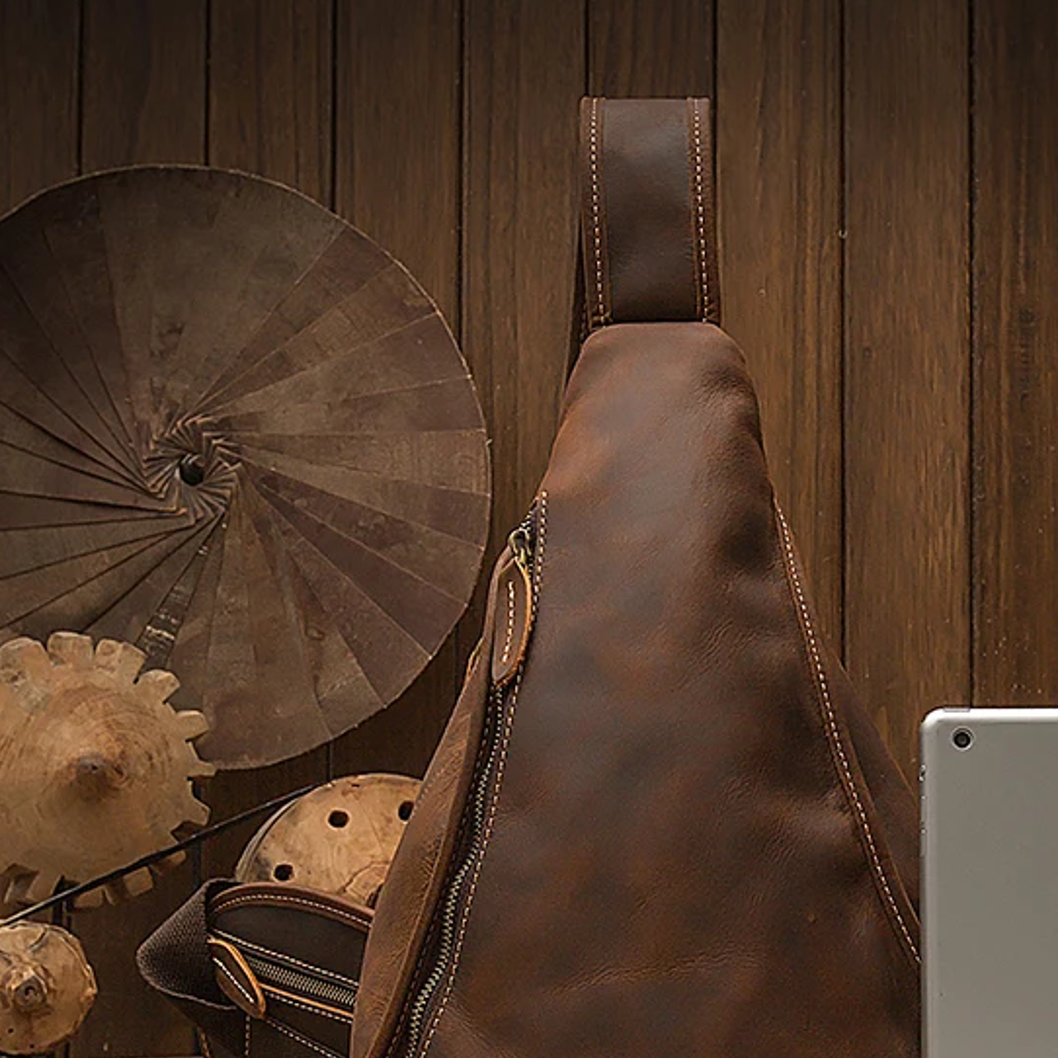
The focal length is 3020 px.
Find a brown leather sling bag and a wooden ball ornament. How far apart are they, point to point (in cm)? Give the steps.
Brown leather sling bag: at (643, 891), depth ≈ 105.7 cm
Wooden ball ornament: at (334, 836), depth ≈ 152.8 cm
Gap in the image plane ≈ 17.3 cm
Depth gap = 152.8 - 105.7 = 47.1 cm
Distance = √(gap in the image plane² + depth gap²) = √(17.3² + 47.1²) = 50.2 cm
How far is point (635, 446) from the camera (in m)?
1.117
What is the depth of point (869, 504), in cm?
171.5
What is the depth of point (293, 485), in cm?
162.0
